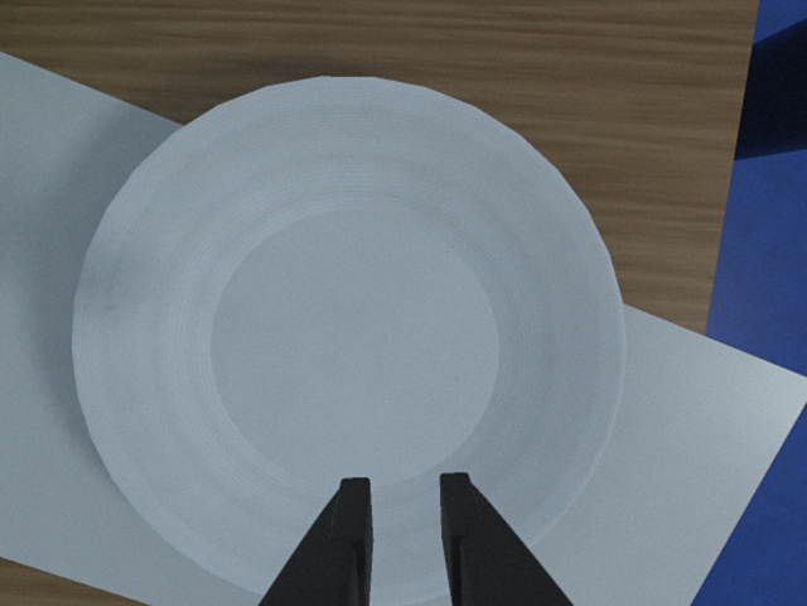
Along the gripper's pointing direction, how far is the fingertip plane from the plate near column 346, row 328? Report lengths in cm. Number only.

10.1

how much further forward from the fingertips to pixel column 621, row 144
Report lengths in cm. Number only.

10.3

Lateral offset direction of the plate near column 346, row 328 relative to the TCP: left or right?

left

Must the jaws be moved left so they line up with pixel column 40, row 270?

Yes

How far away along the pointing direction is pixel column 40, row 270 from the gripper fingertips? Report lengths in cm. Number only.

10.5

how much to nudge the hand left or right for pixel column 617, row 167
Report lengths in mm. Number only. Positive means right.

95

